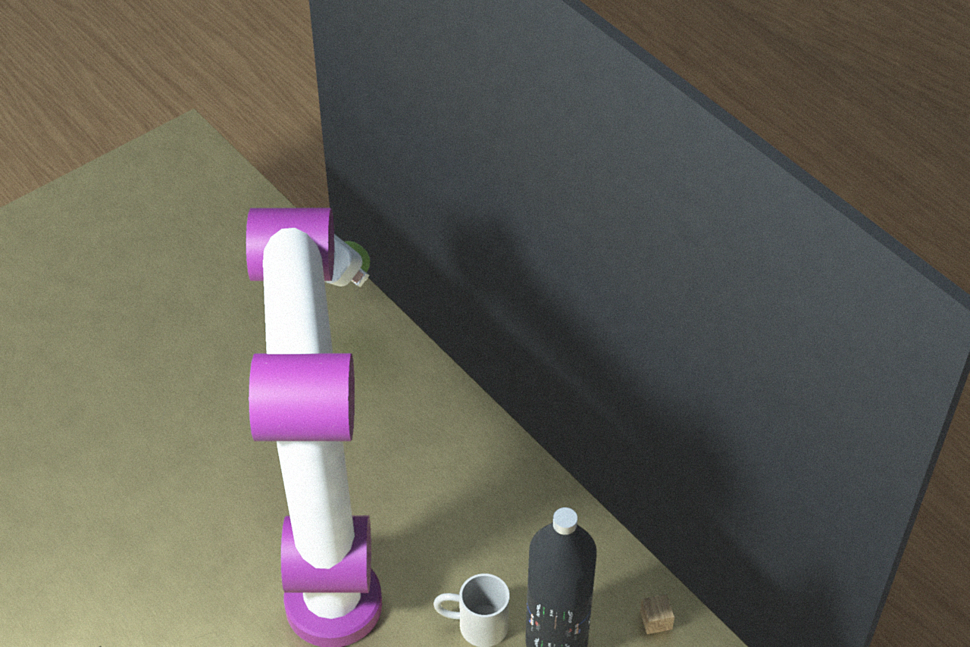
camera-to-mug seen at (x=480, y=609) distance - 2.37 metres
camera-to-block seen at (x=657, y=614) distance - 2.32 metres
larger camera distance the spot at pixel (x=658, y=617) or the spot at pixel (x=339, y=359) - the spot at pixel (x=658, y=617)
the bottle seen at (x=560, y=583) distance from lens - 2.14 metres
the spot at pixel (x=464, y=617) depth estimate - 2.30 metres
3D dist the block seen at (x=657, y=614) to the mug seen at (x=480, y=609) - 0.25 metres
the bottle seen at (x=560, y=583)–the spot at pixel (x=372, y=76) distance - 1.22 metres
